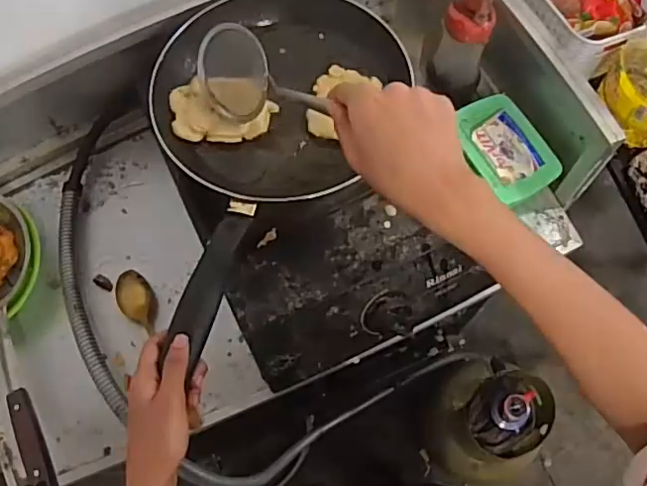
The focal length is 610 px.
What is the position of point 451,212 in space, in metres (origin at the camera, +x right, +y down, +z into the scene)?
(0.078, -0.018, 0.364)

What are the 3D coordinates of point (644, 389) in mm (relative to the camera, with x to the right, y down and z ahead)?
(188, 84, 313)

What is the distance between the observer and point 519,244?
34.8 centimetres

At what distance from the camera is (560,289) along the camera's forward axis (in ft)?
1.110

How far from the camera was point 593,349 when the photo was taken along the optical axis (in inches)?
12.87

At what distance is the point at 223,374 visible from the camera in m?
0.653

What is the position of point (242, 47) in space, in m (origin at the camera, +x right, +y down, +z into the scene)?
(-0.074, -0.182, 0.543)

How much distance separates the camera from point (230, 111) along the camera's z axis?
588 millimetres

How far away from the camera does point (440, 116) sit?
377mm

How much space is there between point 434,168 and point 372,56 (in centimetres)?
29.1

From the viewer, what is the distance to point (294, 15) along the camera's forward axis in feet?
2.042

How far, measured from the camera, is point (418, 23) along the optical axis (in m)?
0.740

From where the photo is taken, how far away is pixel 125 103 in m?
0.773
